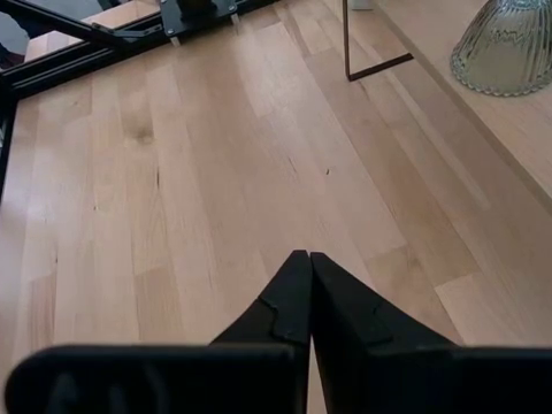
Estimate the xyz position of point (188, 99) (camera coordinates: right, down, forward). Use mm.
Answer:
(-129, -158, 543)

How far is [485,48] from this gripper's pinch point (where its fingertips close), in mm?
227

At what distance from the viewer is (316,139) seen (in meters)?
0.455

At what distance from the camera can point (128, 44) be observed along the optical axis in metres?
0.616

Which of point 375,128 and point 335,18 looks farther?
point 335,18

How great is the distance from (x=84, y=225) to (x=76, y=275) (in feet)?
0.217

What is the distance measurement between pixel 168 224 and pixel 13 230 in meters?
0.225

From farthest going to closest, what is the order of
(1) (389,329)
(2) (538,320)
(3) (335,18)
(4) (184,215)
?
(3) (335,18) → (4) (184,215) → (2) (538,320) → (1) (389,329)

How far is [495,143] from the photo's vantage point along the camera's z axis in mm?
241

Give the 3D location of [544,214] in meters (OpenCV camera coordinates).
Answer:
(0.253, 0.007, 0.349)

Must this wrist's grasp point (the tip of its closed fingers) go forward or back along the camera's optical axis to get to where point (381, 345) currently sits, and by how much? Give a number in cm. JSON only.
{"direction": "back", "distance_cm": 5.1}

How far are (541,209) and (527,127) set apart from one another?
0.157 m

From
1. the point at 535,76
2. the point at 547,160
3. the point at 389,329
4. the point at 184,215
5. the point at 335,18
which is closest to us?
the point at 389,329

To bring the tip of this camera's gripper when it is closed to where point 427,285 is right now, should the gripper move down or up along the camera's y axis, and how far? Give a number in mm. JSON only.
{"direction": "down", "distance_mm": 54}

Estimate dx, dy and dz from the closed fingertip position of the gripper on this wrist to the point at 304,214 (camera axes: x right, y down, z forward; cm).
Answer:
(2.0, -1.0, 29.4)

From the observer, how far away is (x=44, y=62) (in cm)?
64.2

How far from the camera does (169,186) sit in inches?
18.27

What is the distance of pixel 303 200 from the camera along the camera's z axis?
1.354 ft

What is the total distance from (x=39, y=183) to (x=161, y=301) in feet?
0.933

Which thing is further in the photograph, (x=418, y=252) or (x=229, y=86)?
(x=229, y=86)

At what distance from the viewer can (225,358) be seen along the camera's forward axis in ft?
0.114

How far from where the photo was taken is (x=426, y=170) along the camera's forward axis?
1.313 feet

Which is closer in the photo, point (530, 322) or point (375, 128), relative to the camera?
point (530, 322)

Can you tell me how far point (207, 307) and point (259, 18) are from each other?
0.477 meters

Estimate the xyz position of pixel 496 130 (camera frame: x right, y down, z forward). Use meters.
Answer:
(0.142, -0.049, 0.239)

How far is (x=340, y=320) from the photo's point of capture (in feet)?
0.233

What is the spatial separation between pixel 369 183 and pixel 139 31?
1.562 feet
